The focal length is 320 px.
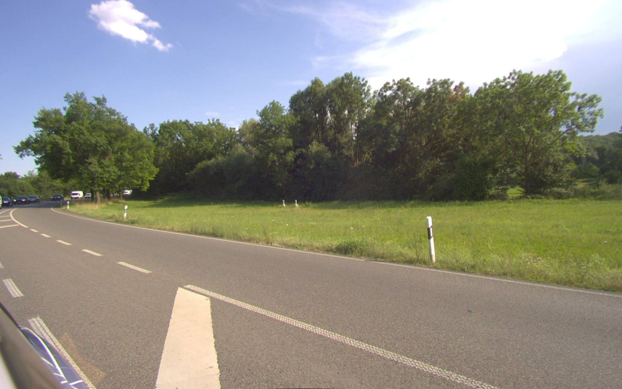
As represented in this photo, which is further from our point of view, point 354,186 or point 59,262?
point 354,186

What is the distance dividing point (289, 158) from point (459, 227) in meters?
34.0

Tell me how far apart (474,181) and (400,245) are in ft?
96.5

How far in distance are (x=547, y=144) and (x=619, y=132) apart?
9.80m

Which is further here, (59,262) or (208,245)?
(208,245)

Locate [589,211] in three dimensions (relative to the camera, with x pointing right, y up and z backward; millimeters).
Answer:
(18730, -1179, -21345)

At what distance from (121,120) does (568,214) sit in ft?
188

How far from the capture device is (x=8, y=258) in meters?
7.99

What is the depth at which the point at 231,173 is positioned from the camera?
58.3 m

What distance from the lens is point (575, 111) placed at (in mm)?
31460

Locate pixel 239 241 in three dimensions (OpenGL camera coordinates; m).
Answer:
(-2.25, -1.60, -11.01)

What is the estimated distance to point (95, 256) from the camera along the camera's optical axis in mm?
8048

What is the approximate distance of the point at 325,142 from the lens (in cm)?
5273

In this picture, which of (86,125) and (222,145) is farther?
(222,145)

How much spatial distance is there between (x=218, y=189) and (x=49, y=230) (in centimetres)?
4514

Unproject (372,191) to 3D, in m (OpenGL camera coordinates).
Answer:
(8.53, 0.25, -41.70)

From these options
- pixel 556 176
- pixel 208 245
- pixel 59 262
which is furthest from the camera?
pixel 556 176

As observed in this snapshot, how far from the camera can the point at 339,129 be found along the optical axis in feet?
167

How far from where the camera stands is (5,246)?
396 inches

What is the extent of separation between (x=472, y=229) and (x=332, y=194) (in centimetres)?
3131

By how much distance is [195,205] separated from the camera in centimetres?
5516

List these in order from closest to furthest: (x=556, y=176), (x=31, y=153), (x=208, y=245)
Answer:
(x=208, y=245) < (x=556, y=176) < (x=31, y=153)

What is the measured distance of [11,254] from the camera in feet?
27.7
